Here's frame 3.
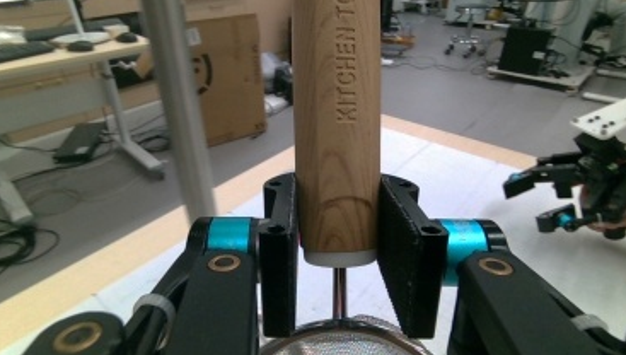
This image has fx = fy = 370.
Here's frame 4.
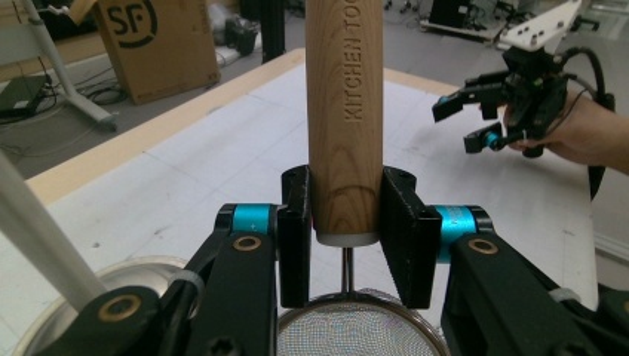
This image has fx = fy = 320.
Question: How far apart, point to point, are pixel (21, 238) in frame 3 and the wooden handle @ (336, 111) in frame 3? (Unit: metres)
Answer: 1.79 meters

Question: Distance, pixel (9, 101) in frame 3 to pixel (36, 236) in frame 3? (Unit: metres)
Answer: 0.61 meters

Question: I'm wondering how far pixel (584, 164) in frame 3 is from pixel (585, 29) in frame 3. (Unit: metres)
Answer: 3.55 meters

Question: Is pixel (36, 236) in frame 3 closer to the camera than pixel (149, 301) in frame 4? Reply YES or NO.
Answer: NO

